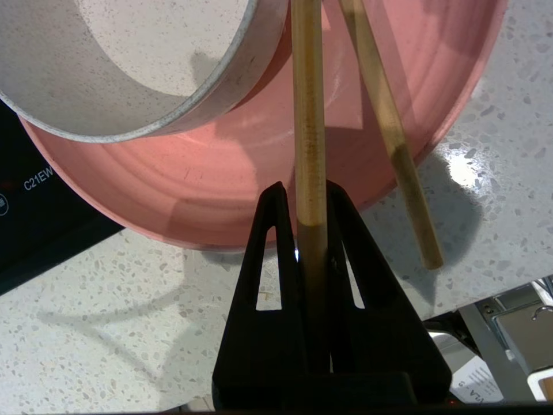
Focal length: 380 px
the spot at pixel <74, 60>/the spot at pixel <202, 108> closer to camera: the spot at pixel <202, 108>
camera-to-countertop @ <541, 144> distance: 0.146 meters
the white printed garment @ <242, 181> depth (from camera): no white printed garment in this image
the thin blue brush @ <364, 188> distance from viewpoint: can't see any thin blue brush
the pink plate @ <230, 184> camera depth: 0.173 meters
